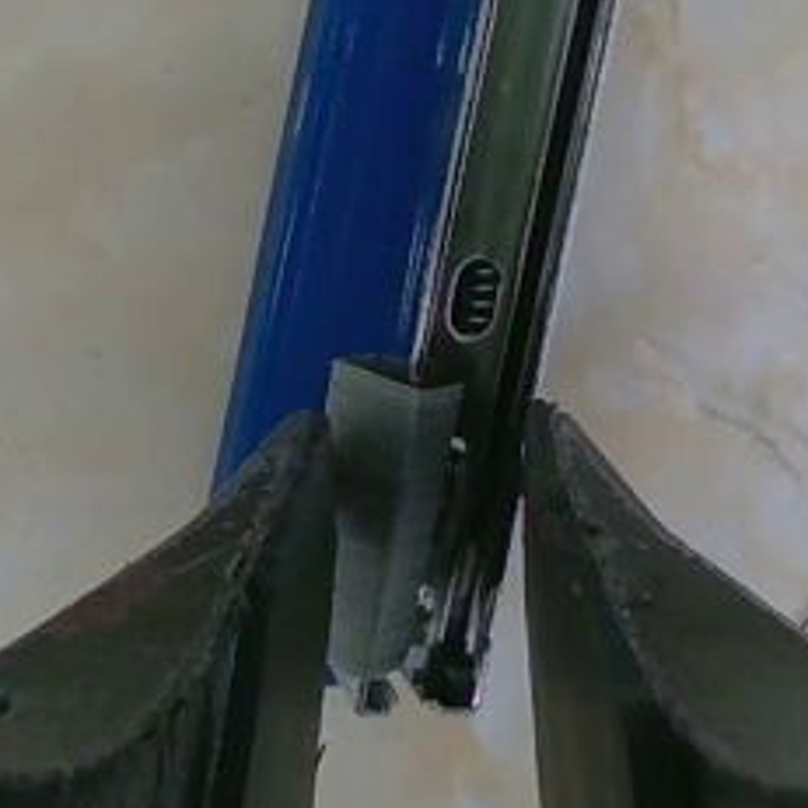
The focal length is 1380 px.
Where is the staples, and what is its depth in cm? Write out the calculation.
Pixel: (390, 529)
Edge pixels: (374, 684), (395, 381)
Apparent span = sqrt((395 - 374)**2 + (684 - 381)**2) = 304 px
Actual span ~ 3.4 cm
Distance from the camera = focal length * actual span / apparent span = 1380 * 3.4 / 304 = 15.4 cm
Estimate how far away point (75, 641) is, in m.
0.085
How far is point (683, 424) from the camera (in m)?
0.200
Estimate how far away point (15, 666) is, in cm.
8.1
